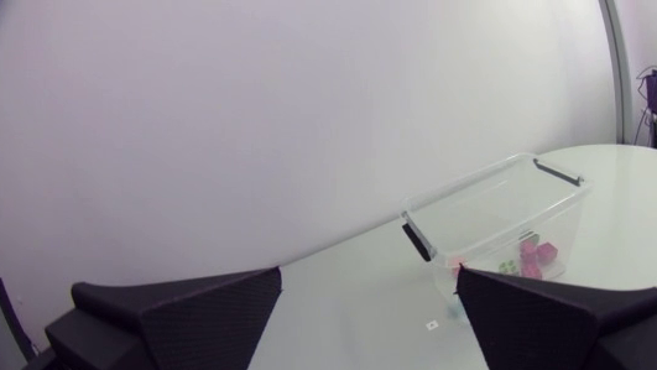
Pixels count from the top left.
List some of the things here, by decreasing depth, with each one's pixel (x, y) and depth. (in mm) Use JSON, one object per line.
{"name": "clear plastic storage box", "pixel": [520, 214], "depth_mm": 510}
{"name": "pink toy block", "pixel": [531, 271], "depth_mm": 374}
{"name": "pink toy block", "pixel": [547, 253], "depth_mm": 364}
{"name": "green toy block", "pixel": [507, 267], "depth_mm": 345}
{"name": "pink toy block", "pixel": [527, 249], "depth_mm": 342}

